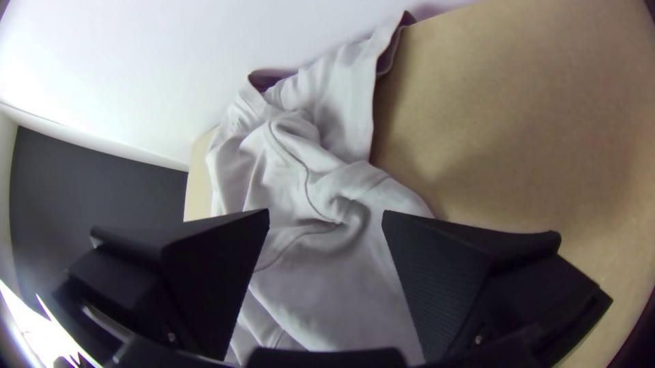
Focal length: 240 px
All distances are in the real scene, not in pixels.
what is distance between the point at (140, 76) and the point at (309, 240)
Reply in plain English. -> From the point at (140, 76) to the point at (309, 240) it is 13.2 inches.
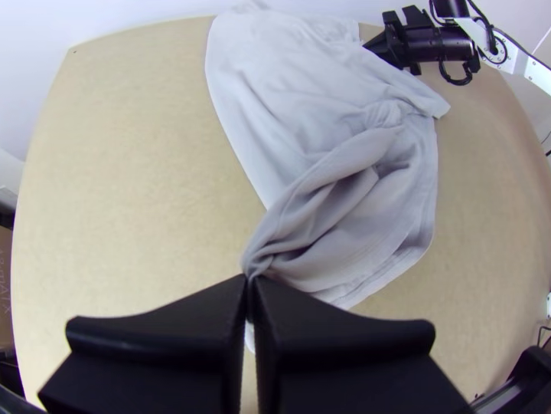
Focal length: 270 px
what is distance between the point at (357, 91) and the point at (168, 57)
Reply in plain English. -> From the point at (357, 91) to the point at (168, 57) it is 11.3 inches.
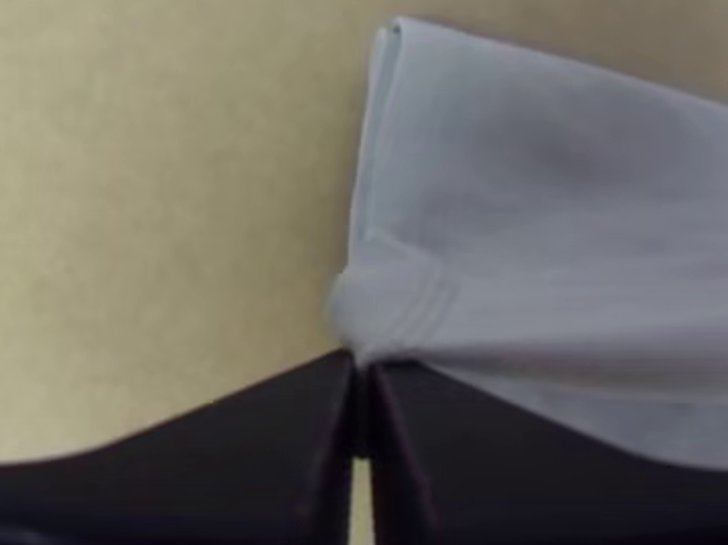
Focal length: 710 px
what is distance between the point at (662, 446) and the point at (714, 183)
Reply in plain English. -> From the point at (662, 446) to the point at (714, 183) it is 3.2 inches.
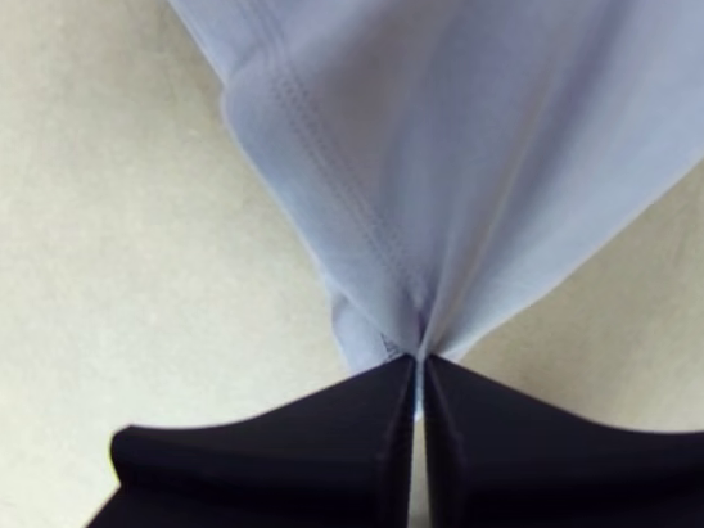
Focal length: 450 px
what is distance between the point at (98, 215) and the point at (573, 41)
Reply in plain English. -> From the point at (98, 215) to the point at (573, 41) it is 5.7 inches.
